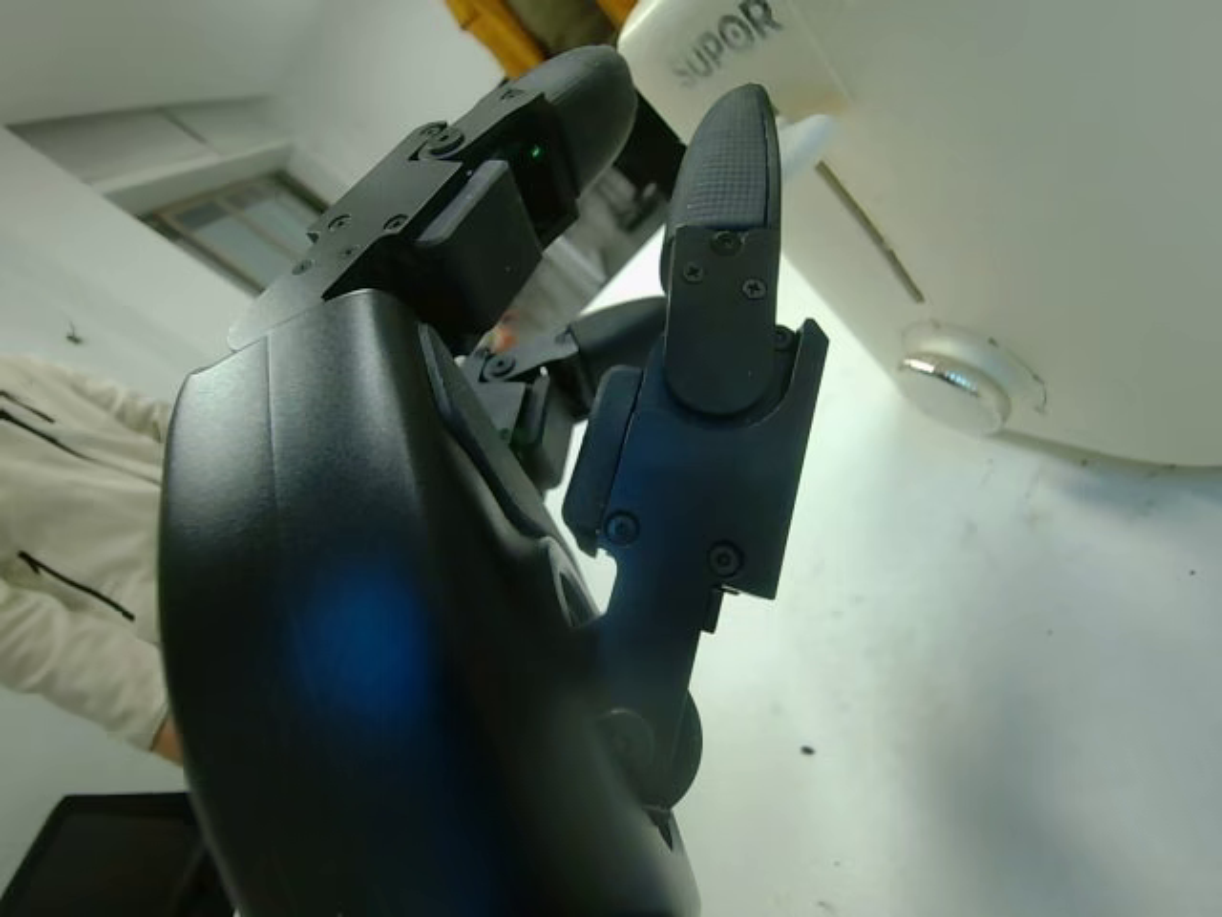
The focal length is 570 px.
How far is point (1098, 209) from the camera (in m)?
0.105
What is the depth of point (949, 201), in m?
0.121
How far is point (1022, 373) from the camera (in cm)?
15.2
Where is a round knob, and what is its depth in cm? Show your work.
Position in the image: (944, 386)
Endpoints: (900, 365), (1007, 419)
Apparent size = sqrt((1007 - 900)**2 + (419 - 365)**2) = 120 px
True size ~ 3.3 cm
Distance from the camera = focal length * true size / apparent size = 570 * 3.3 / 120 = 15.7 cm
